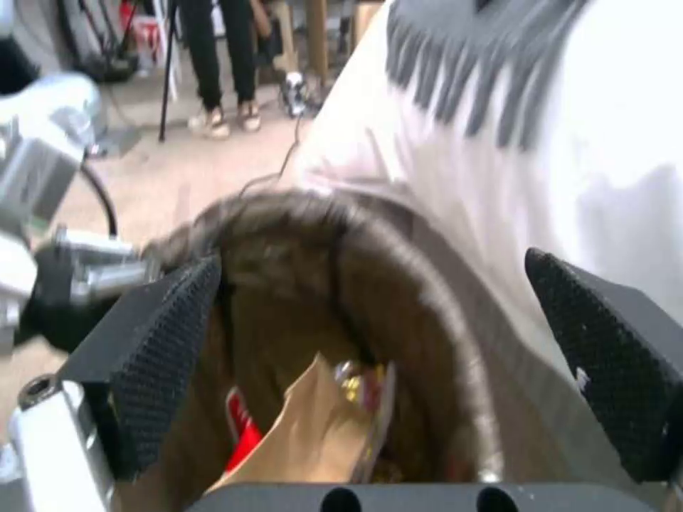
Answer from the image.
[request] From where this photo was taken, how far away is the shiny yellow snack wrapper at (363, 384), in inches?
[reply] 11.5 in.
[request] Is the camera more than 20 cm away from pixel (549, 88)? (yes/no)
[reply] Yes.
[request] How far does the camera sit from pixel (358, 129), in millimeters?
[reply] 755 mm.
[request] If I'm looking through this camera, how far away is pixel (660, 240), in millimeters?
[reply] 263 mm.
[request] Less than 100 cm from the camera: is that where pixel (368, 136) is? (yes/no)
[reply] Yes.
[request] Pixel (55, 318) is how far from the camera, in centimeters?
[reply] 20.1 cm.
